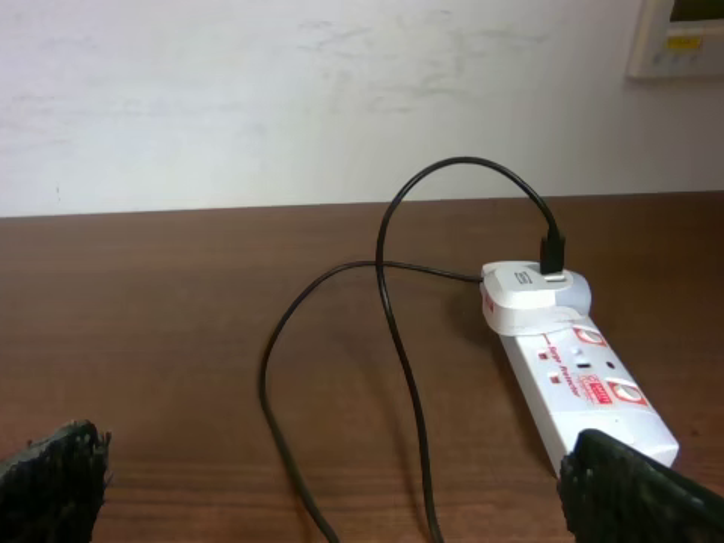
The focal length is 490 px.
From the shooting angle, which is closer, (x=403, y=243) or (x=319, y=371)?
(x=319, y=371)

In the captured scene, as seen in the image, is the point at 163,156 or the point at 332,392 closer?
the point at 332,392

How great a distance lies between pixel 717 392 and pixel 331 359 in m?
0.26

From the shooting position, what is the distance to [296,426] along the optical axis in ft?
1.03

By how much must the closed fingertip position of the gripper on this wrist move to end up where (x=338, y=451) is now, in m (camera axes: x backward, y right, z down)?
(-0.202, -0.010, 0.075)

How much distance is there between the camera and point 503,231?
0.55 m

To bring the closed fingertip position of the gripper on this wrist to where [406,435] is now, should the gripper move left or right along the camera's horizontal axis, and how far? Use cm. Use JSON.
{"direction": "right", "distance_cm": 3.2}

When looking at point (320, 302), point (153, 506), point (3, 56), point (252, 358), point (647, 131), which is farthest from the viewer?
point (647, 131)

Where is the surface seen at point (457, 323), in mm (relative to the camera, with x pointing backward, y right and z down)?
(-406, 78, 43)

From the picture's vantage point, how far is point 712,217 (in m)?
0.57

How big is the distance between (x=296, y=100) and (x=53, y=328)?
1.130 ft

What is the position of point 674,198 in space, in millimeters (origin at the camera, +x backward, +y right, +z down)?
(-621, 388, -91)

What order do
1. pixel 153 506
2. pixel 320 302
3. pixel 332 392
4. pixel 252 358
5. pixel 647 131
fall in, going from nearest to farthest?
pixel 153 506 < pixel 332 392 < pixel 252 358 < pixel 320 302 < pixel 647 131

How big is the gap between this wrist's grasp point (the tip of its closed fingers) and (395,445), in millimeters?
219

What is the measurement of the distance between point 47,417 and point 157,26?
16.07 inches

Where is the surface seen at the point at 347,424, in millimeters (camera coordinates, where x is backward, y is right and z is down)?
(-315, -10, 99)

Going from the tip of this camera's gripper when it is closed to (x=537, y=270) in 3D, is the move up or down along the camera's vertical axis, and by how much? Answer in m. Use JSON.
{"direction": "up", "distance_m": 0.035}

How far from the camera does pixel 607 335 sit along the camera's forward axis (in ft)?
1.27

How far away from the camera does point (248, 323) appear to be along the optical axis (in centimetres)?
41.0

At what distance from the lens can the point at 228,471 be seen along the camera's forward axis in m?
0.28

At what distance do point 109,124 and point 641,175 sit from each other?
653 millimetres

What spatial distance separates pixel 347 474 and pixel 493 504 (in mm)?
82

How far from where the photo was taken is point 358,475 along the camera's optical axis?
0.28 meters

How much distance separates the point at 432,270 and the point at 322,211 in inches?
7.45

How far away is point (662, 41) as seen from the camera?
0.53 m

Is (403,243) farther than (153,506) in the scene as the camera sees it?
Yes

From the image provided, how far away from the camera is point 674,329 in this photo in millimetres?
395
